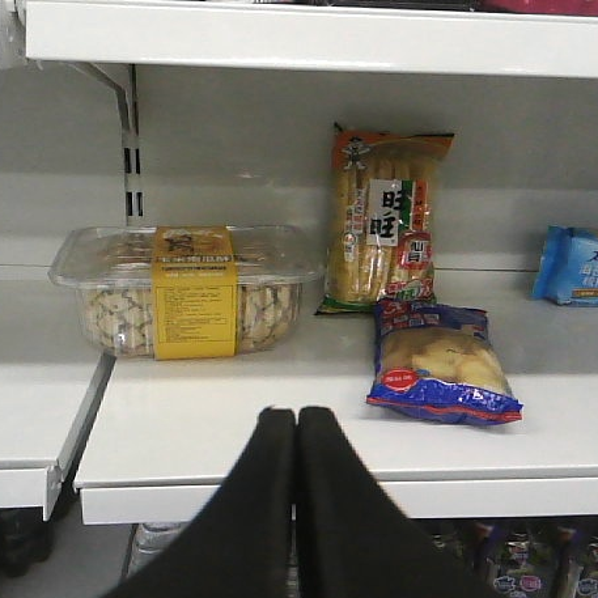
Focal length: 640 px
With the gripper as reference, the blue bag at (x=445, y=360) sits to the right.
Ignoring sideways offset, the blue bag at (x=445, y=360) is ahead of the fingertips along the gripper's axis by 386mm.
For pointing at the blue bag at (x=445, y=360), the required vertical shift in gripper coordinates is down.
